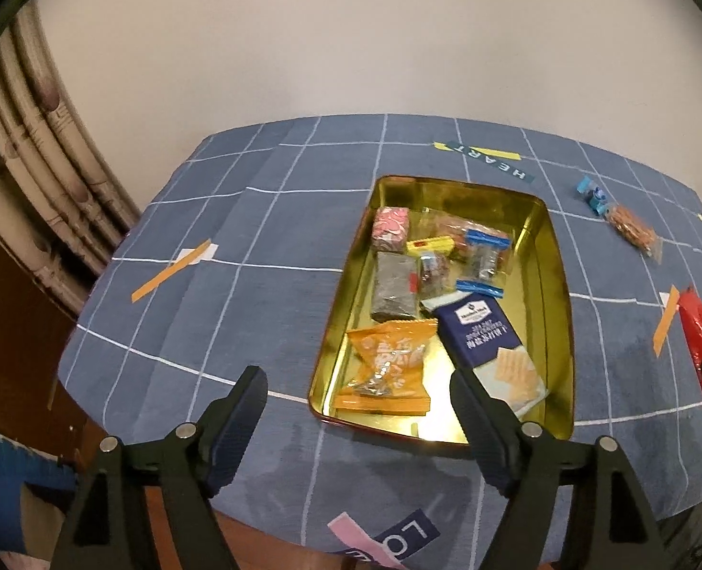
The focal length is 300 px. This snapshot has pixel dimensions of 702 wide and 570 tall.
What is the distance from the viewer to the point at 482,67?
13.84 inches

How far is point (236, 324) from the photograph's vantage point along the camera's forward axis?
26.4 cm

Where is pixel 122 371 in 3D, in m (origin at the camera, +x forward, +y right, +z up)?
(0.248, -0.258, -0.094)

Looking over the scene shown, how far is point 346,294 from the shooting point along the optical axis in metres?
0.230

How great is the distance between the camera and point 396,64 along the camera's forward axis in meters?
0.388

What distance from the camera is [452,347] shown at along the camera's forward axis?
0.693 feet

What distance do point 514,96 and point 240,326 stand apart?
54.3cm

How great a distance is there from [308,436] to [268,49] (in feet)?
1.910

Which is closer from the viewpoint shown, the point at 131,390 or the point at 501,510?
the point at 501,510

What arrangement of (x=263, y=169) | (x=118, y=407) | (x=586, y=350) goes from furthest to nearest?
1. (x=263, y=169)
2. (x=118, y=407)
3. (x=586, y=350)

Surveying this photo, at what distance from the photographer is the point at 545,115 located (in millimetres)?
379

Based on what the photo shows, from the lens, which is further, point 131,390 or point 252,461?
point 131,390

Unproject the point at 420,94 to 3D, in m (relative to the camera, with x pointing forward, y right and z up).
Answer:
(0.426, 0.118, 0.333)

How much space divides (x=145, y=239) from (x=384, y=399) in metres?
0.412

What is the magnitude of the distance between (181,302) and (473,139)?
471 millimetres

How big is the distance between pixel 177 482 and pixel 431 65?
0.554m

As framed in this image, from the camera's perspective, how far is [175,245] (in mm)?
348

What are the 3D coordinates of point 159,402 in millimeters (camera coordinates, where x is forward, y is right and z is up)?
(223, -186, -111)

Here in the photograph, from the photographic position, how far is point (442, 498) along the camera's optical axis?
0.159 metres

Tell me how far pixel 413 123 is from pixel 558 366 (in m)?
0.433

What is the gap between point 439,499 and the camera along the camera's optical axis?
6.24 inches

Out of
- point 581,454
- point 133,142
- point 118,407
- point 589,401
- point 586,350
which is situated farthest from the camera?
point 133,142
